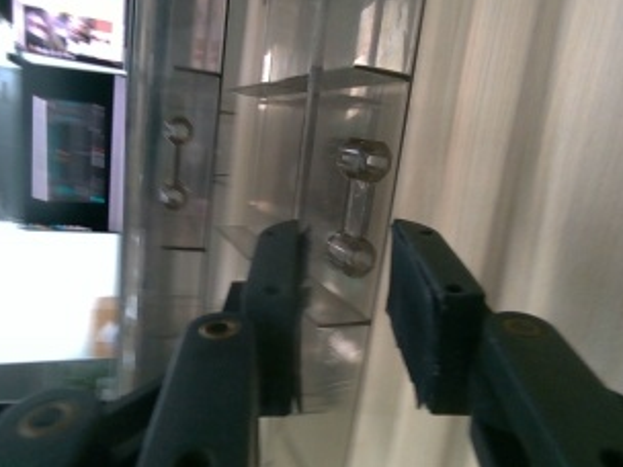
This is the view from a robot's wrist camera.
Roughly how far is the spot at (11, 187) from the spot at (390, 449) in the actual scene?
363.8 cm
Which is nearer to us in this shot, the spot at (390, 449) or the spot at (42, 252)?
the spot at (390, 449)
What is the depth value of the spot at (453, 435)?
14.5 cm
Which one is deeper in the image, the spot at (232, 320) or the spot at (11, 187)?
the spot at (11, 187)
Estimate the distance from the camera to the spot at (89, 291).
338.2 cm
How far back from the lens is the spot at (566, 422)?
5.1 cm
